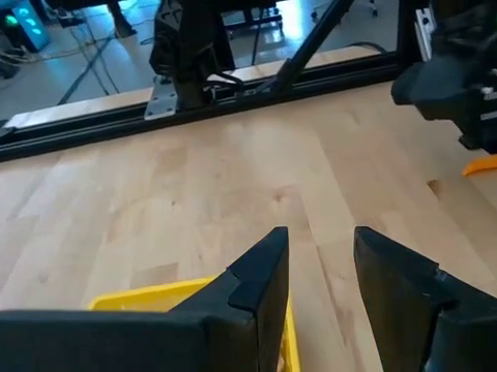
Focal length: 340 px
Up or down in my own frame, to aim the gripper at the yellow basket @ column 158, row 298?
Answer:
down
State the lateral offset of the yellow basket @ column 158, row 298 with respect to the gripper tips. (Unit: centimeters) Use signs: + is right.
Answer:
-11.2
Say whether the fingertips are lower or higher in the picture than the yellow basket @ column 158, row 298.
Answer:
higher
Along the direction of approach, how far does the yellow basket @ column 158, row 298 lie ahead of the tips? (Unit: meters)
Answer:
0.114
